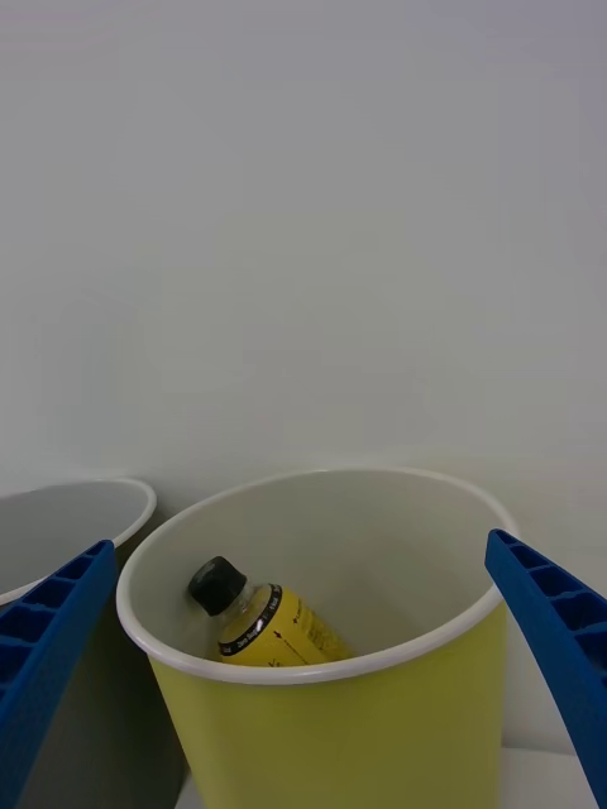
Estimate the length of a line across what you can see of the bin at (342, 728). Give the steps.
Real span: about 15.8 cm
Opposite edges: (134, 640), (505, 640)
Span in pixels = 505 - 134 = 371 px
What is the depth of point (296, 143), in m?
0.315
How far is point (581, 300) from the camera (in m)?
0.294
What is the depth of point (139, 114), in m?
0.337
